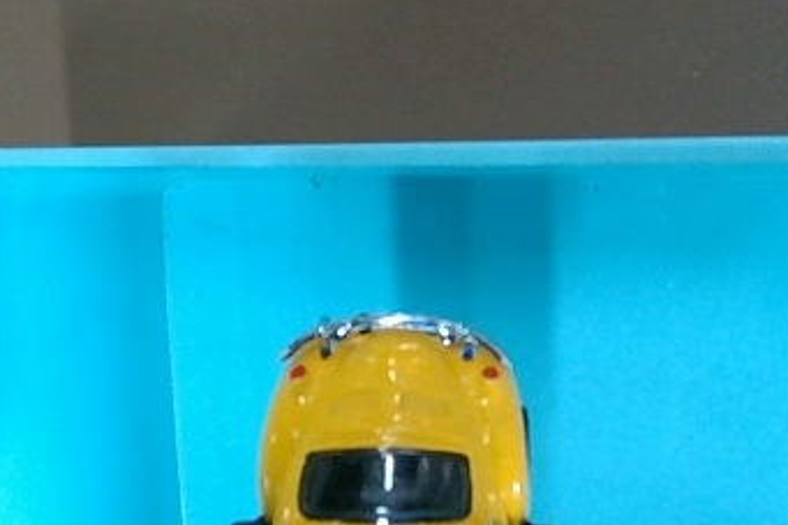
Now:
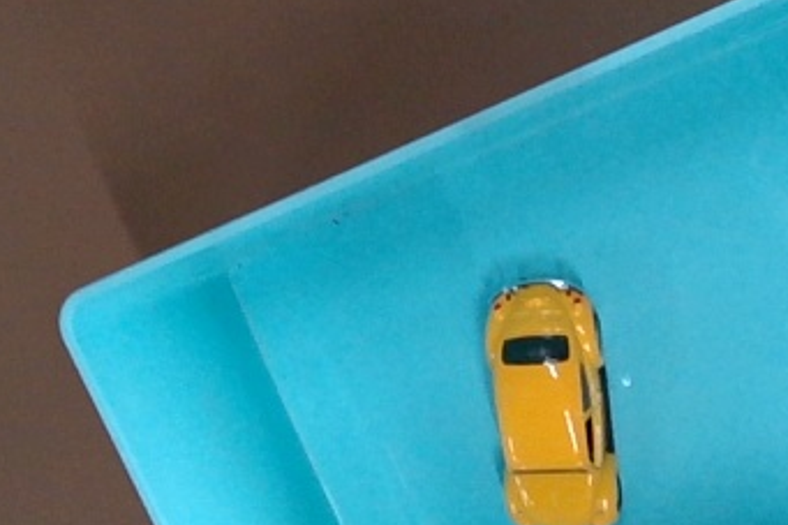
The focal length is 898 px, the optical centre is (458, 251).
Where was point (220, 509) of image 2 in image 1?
[1, 499]
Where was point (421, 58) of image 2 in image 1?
[507, 13]
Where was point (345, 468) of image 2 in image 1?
[210, 484]
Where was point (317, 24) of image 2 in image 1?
out of view
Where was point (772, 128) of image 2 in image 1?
out of view
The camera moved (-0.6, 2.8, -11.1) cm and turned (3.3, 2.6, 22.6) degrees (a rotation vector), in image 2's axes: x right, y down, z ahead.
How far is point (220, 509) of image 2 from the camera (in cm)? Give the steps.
Same point in image 1: (1, 499)
Lens distortion: small
Corrected for the turn = (1, 499) rotated by (-3.3, -2.6, -22.6) degrees = (86, 734)
Parallax in y = 734 − 509 = 225 px
Pixels from centre = 734 − 251 = 483 px
Depth = (focal length × move down − pixels from centre × move ahead) / parallax = (898 × 2.8 − 483 × (-11.1)) / 225 = (2514.4 − (-5361.3)) / 225 = 7875.7 / 225 = 35.0 cm
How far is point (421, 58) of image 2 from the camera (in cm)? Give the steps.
Same point in image 1: (507, 13)
Lens distortion: small
Corrected for the turn = (507, 13) rotated by (-3.3, -2.6, -22.6) degrees = (383, 73)
Parallax in x = 383 − 421 = -38 px
Pixels from centre = 383 − 458 = -75 px
Depth = (focal length × move right − pixels from centre × move ahead) / parallax = (898 × (-0.6) − (-75) × (-11.1)) / (-38) = (-538.8 − 832.5) / (-38) = -1371.3 / (-38) = 36.1 cm
